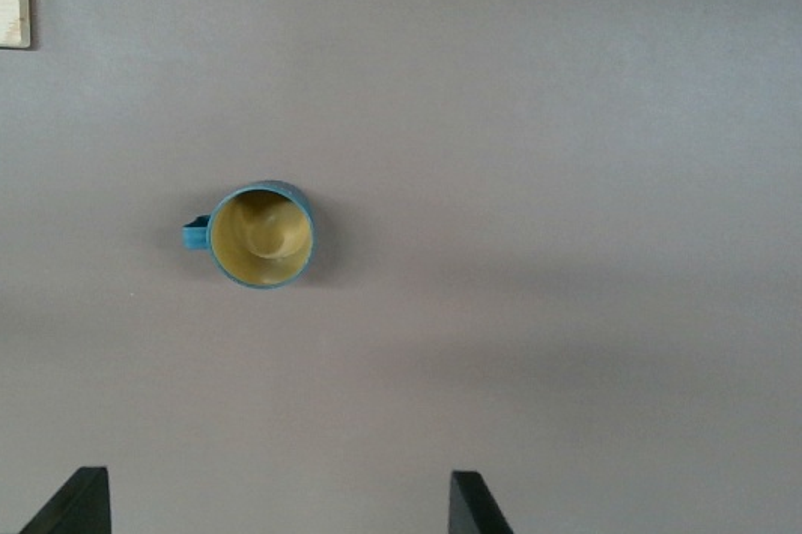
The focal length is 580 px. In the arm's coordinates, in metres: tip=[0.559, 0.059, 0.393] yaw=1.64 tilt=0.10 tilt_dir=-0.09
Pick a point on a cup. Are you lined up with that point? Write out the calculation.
Cup: at (258, 232)
Spot straight below the gripper: (314, 247)
Error right in the image ≈ -0.053 m
Error up in the image ≈ 0.016 m
Image right, in the arm's axes = (cos(yaw), sin(yaw)) = (cos(1.64), sin(1.64)) = (-0.069, 0.998)
Image up, in the arm's axes = (-sin(yaw), cos(yaw)) = (-0.998, -0.069)
Move = error right × image right + error up × image up = -0.053 × (-0.069, 0.998) + 0.016 × (-0.998, -0.069) = (-0.012, -0.054) m
Goal = tip + move = (0.559, 0.059) + (-0.012, -0.054) = (0.547, 0.005) m
Length of the move = √((-0.012)² + (-0.054)²) = 0.055 m
Lined up (within 0.02 m)? 0.055 ≥ 0.02, so no
